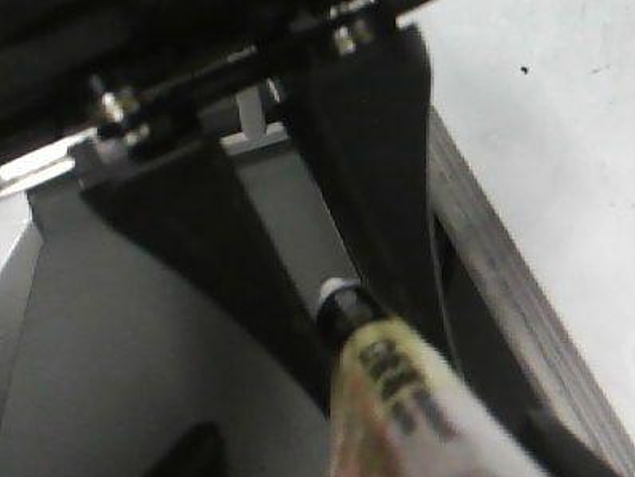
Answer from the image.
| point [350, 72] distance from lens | 13.2cm |
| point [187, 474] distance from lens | 9.5cm |
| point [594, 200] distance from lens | 26.7cm |
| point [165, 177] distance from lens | 12.5cm |
